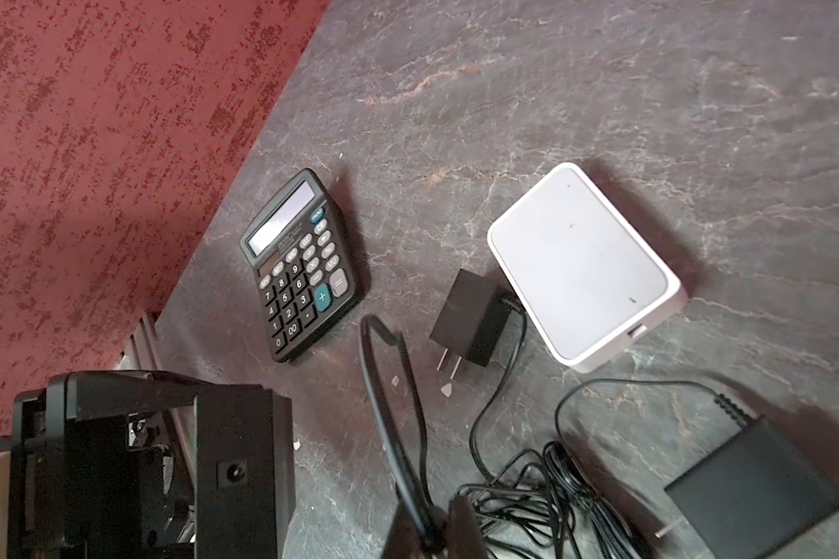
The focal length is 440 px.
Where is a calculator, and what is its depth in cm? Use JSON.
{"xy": [292, 242], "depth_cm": 43.4}
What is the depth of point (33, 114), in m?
0.54
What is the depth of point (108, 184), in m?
0.61
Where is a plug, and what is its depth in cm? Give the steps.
Pixel: (474, 312)
Edge pixels: (439, 315), (497, 340)
Size in pixels = sqrt((497 - 439)^2 + (340 - 315)^2) = 63 px
Real size: about 4.0 cm
Distance = focal length * real size / size in pixels = 440 * 4.0 / 63 = 27.9 cm
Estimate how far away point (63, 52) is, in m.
0.54
